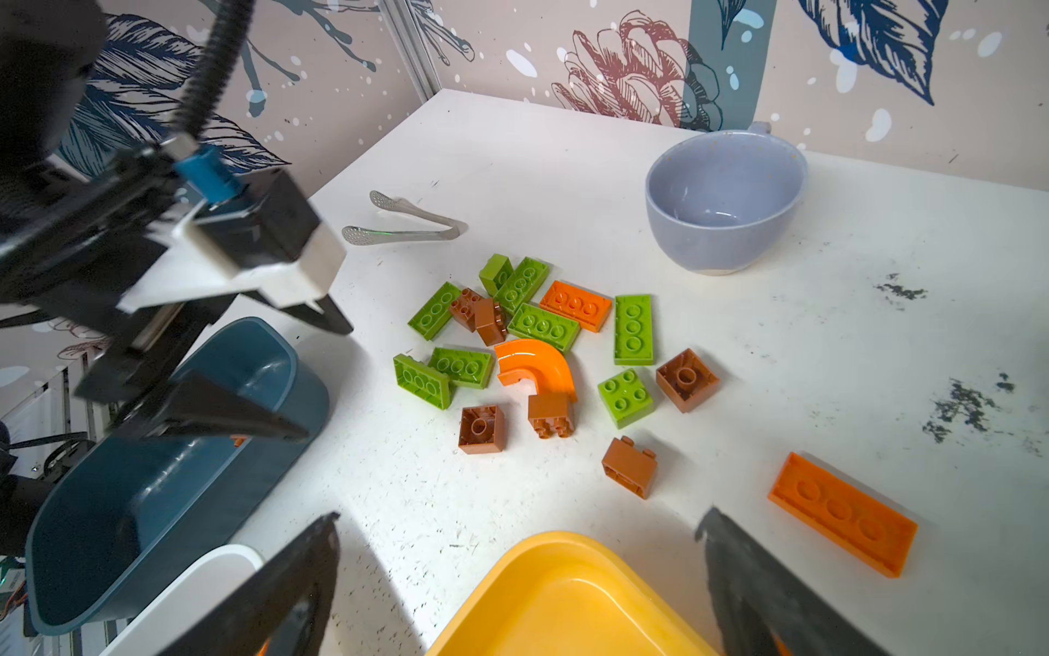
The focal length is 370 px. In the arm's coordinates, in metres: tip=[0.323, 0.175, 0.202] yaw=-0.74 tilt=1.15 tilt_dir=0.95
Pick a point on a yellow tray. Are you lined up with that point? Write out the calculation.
Yellow tray: at (559, 599)
Where the gripper would land, going straight down: (596, 589)
Offset right in the image ~ -0.025 m
Offset up in the image ~ -0.004 m
Image right, in the arm's axes = (cos(yaw), sin(yaw)) = (cos(-0.74), sin(-0.74)) = (0.738, -0.674)
Image up, in the arm's axes = (-sin(yaw), cos(yaw)) = (0.674, 0.738)
Move = offset right * image right + offset up * image up = -0.025 * (0.738, -0.674) + (-0.004) * (0.674, 0.738) = (-0.021, 0.014) m
Goal = tip + move = (0.323, 0.175) + (-0.021, 0.014) = (0.302, 0.189) m
Length of the move = sqrt((-0.021)**2 + 0.014**2) = 0.025 m
Lined up (within 0.02 m)? 0.025 >= 0.02, so no
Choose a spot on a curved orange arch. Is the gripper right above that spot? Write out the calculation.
Curved orange arch: at (530, 358)
Where the gripper would land, going straight down: (596, 589)
Offset right in the image ~ -0.038 m
Offset up in the image ~ 0.163 m
Image right, in the arm's axes = (cos(yaw), sin(yaw)) = (cos(-0.74), sin(-0.74)) = (0.738, -0.674)
Image up, in the arm's axes = (-sin(yaw), cos(yaw)) = (0.674, 0.738)
Move = offset right * image right + offset up * image up = -0.038 * (0.738, -0.674) + 0.163 * (0.674, 0.738) = (0.082, 0.146) m
Goal = tip + move = (0.323, 0.175) + (0.082, 0.146) = (0.405, 0.321) m
Length of the move = sqrt(0.082**2 + 0.146**2) = 0.167 m
Lined up (within 0.02 m)? 0.167 >= 0.02, so no
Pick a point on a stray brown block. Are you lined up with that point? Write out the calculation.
Stray brown block: at (628, 466)
Where the gripper would land, going straight down: (596, 589)
Offset right in the image ~ 0.032 m
Offset up in the image ~ 0.062 m
Image right, in the arm's axes = (cos(yaw), sin(yaw)) = (cos(-0.74), sin(-0.74)) = (0.738, -0.674)
Image up, in the arm's axes = (-sin(yaw), cos(yaw)) = (0.674, 0.738)
Move = offset right * image right + offset up * image up = 0.032 * (0.738, -0.674) + 0.062 * (0.674, 0.738) = (0.065, 0.024) m
Goal = tip + move = (0.323, 0.175) + (0.065, 0.024) = (0.388, 0.199) m
Length of the move = sqrt(0.065**2 + 0.024**2) = 0.069 m
Lined up (within 0.02 m)? 0.069 >= 0.02, so no
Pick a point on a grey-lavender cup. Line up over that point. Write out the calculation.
Grey-lavender cup: at (726, 183)
Where the gripper would land, going straight down: (596, 589)
Offset right in the image ~ 0.163 m
Offset up in the image ~ 0.287 m
Image right, in the arm's axes = (cos(yaw), sin(yaw)) = (cos(-0.74), sin(-0.74)) = (0.738, -0.674)
Image up, in the arm's axes = (-sin(yaw), cos(yaw)) = (0.674, 0.738)
Move = offset right * image right + offset up * image up = 0.163 * (0.738, -0.674) + 0.287 * (0.674, 0.738) = (0.314, 0.102) m
Goal = tip + move = (0.323, 0.175) + (0.314, 0.102) = (0.637, 0.277) m
Length of the move = sqrt(0.314**2 + 0.102**2) = 0.330 m
Lined up before the move (within 0.02 m)? 0.330 >= 0.02, so no
